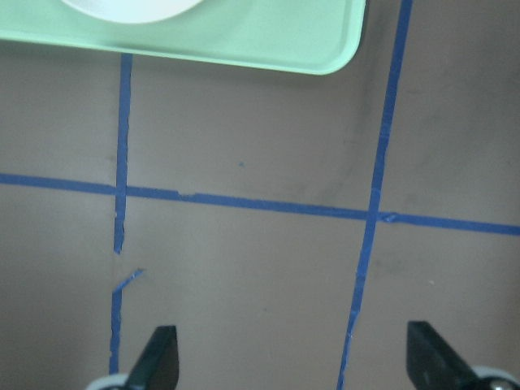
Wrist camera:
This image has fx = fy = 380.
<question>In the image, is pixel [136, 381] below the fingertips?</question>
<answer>Yes</answer>
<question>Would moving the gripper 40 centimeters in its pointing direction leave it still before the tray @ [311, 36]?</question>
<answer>No</answer>
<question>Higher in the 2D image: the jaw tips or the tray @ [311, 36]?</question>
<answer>The tray @ [311, 36]</answer>
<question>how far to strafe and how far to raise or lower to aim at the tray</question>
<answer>3.0 centimeters to the right; 18.0 centimeters up</answer>
